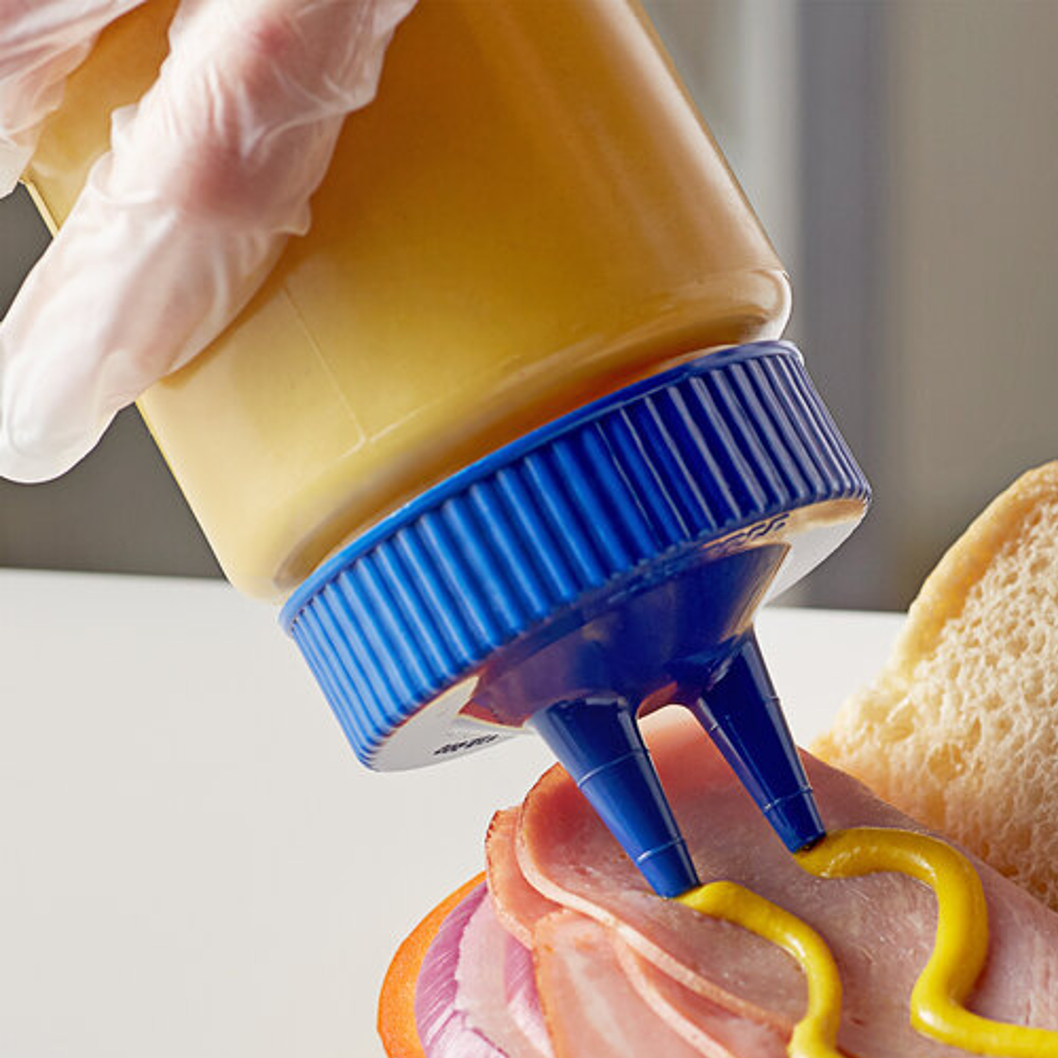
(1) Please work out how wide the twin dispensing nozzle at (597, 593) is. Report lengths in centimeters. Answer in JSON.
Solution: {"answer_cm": 6.4}
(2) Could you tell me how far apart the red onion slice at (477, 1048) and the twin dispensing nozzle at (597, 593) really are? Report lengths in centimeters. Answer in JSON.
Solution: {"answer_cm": 6.3}
